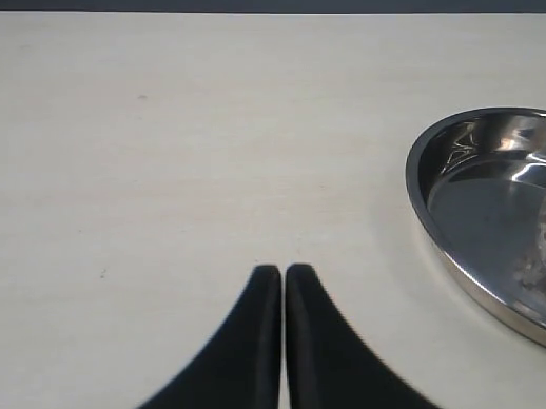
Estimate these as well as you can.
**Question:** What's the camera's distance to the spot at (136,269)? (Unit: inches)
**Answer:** 13.0 inches

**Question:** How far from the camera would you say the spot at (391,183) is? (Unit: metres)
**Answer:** 0.409 metres

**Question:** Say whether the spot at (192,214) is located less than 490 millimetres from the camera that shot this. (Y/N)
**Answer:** Y

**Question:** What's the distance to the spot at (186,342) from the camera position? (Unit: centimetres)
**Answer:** 29.5 centimetres

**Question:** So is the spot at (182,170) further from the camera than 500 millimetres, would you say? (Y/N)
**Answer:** N

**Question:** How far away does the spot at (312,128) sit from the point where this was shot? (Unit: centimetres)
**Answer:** 46.1 centimetres

